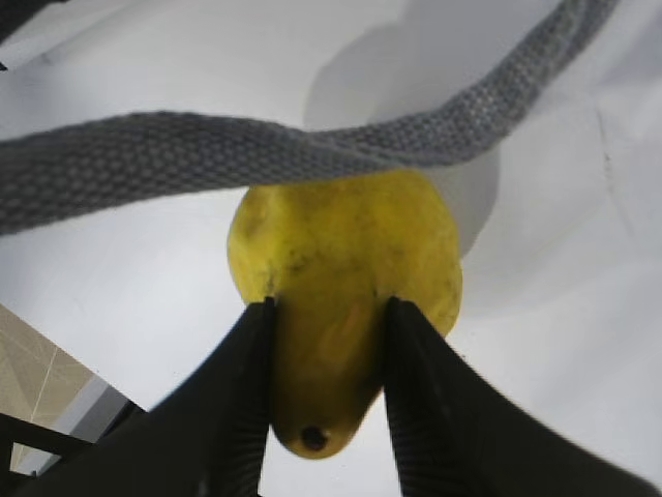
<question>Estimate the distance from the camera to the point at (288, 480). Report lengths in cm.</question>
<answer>approx. 24.8 centimeters</answer>
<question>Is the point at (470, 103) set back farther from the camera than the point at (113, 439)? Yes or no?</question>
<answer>yes</answer>
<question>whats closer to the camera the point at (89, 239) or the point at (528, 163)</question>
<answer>the point at (528, 163)</answer>
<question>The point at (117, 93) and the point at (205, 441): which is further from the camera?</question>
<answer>the point at (117, 93)</answer>
